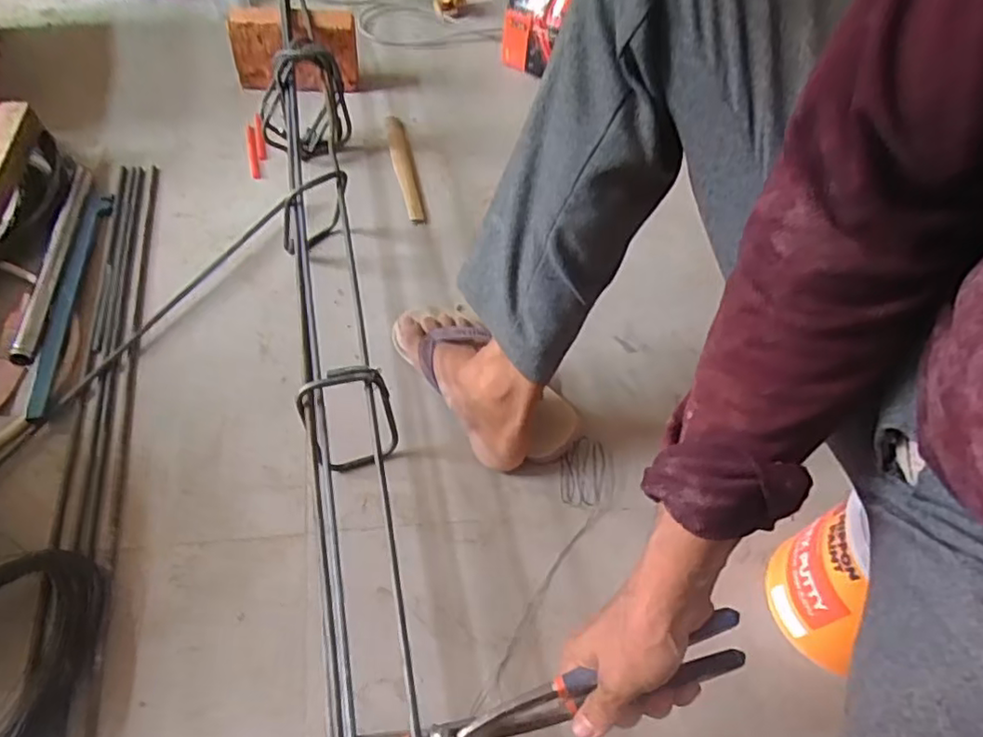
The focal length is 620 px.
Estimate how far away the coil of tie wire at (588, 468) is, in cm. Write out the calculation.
Edges: (585, 435), (585, 509)
Actual span ≈ 8.0 cm
Span in the image = 509 − 435 = 74 px
Distance from the camera = focal length × actual span / span in the image = 620 × 8.0 / 74 = 67.0 cm
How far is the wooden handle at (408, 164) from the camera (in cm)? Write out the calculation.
Edges: (391, 116), (418, 225)
Actual span ≈ 16.6 cm
Span in the image = √((418 − 391)² + (225 − 116)²) = 112 px
Distance from the camera = focal length × actual span / span in the image = 620 × 16.6 / 112 = 91.9 cm
